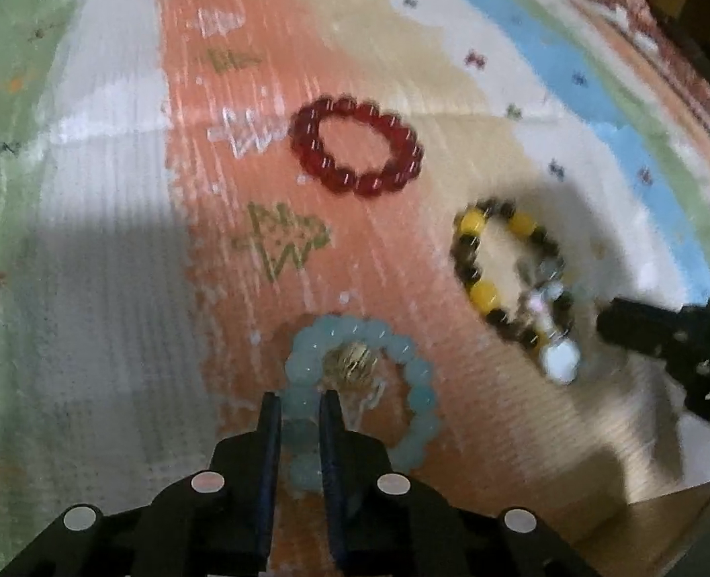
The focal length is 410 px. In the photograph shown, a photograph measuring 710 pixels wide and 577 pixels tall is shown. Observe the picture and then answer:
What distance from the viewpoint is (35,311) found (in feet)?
0.413

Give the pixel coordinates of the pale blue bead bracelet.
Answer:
[416, 395]

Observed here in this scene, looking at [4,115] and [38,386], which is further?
[4,115]

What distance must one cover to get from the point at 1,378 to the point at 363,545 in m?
0.142

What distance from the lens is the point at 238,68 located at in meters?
0.217

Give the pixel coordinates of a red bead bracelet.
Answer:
(359, 148)

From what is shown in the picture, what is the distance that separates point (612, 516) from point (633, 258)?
0.540 feet

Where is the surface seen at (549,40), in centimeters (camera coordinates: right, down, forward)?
(23.7, -28.7, 38.1)

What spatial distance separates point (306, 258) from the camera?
0.556ft

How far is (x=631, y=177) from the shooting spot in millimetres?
283

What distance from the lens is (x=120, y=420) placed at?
0.119 metres

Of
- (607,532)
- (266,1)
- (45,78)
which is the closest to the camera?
(607,532)

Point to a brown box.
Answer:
(695, 528)

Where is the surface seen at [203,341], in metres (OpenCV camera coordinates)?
(-0.055, 0.019, 0.142)

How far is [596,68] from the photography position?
0.391 m

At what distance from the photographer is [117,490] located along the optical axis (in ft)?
0.354

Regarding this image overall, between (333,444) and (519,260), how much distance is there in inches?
5.92

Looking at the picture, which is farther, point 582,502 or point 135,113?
point 135,113

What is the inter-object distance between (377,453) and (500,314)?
0.110m

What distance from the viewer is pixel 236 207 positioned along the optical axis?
17.2 cm
